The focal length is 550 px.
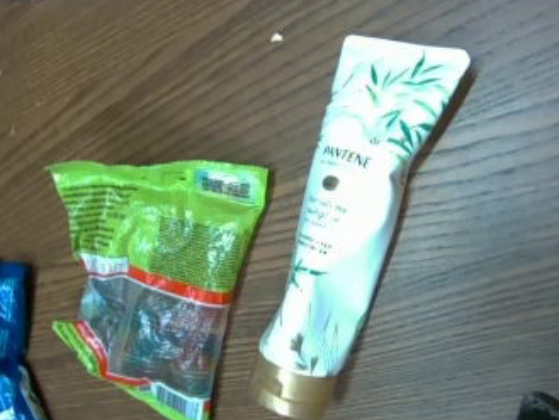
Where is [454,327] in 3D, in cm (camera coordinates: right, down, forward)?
(9.5, 6.4, 30.7)

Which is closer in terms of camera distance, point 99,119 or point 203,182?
point 203,182

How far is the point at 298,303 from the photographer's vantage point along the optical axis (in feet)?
0.961

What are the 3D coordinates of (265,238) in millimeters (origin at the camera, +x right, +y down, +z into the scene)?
(-9, 19, 354)

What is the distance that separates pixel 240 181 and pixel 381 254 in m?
0.098

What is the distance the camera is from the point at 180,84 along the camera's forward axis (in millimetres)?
379

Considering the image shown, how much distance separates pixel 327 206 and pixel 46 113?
26.5 cm

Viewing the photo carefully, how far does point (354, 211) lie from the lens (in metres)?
0.288

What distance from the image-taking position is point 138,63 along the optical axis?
0.393 metres

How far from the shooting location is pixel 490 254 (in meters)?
0.299

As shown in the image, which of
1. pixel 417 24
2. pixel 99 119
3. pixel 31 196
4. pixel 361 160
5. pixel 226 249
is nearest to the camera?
pixel 361 160

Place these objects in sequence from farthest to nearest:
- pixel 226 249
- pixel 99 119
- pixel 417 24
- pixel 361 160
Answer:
pixel 99 119
pixel 226 249
pixel 417 24
pixel 361 160

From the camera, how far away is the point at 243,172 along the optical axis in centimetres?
34.0

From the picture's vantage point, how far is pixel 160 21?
0.384 m

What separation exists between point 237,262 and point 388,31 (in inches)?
6.46

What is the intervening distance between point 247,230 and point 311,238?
6.3 centimetres

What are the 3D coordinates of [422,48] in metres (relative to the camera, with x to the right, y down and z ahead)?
(0.074, -0.084, 0.293)

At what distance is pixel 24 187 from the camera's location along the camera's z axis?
445 millimetres

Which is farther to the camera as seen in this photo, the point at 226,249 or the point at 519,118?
the point at 226,249

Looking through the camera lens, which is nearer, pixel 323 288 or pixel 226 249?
pixel 323 288

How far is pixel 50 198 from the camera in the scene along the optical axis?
0.433 metres

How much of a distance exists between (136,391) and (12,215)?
191 millimetres

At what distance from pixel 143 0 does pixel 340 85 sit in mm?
173
